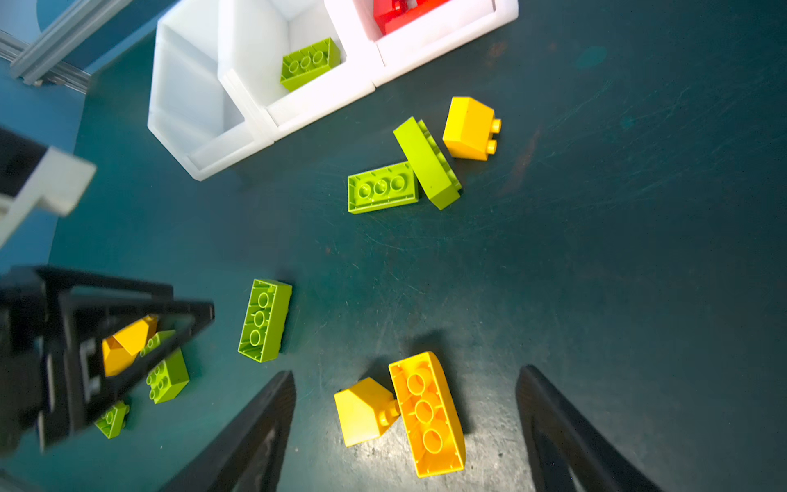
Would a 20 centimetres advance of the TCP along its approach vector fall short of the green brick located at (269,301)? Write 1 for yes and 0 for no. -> 0
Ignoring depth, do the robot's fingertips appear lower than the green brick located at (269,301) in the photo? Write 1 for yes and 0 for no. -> 1.
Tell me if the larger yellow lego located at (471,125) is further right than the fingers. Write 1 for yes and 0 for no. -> 1
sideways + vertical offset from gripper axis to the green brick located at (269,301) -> Left: 4.8 inches, then down: 3.1 inches.
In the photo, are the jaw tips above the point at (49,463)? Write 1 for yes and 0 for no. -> 1.
